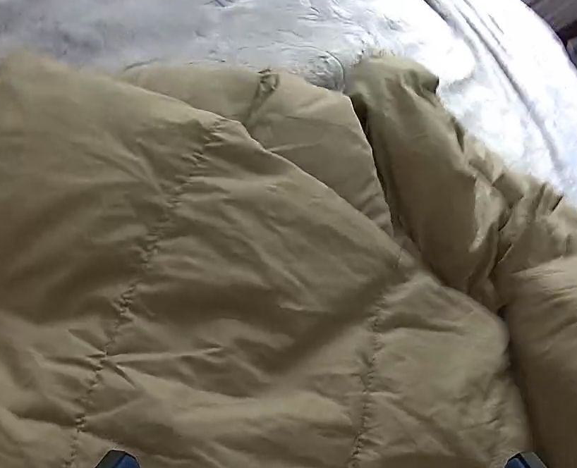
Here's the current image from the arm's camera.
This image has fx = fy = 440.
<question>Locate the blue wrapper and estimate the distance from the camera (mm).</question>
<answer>Not visible.</answer>
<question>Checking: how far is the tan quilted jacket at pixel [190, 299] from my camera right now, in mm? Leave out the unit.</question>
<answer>134</answer>
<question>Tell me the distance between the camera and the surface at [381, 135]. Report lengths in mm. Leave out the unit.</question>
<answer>218</answer>
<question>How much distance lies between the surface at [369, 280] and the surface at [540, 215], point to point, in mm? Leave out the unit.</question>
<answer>153</answer>
